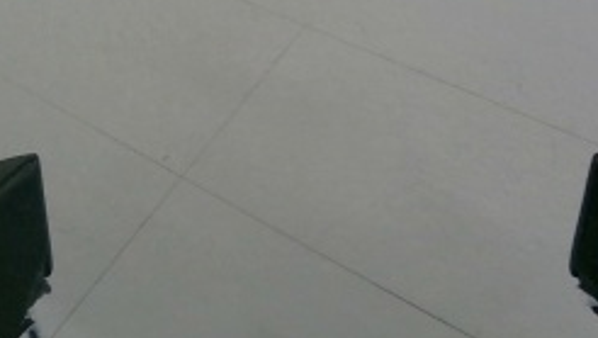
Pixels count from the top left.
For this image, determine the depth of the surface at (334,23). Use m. The surface at (334,23) appears at a camera distance of 0.237 metres.
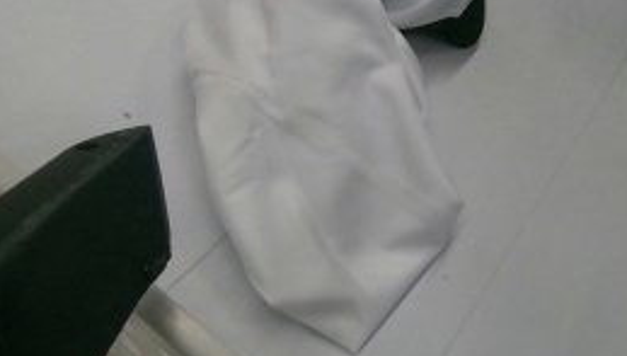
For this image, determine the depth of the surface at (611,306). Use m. The surface at (611,306) appears at a camera distance of 0.208 metres.
